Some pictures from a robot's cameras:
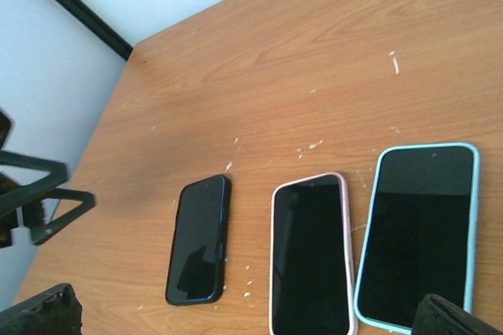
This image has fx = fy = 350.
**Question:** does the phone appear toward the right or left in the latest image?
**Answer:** right

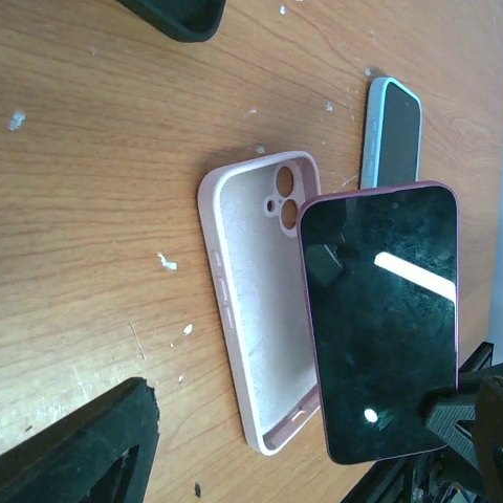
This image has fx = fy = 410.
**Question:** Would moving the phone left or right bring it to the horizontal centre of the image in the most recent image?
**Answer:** left

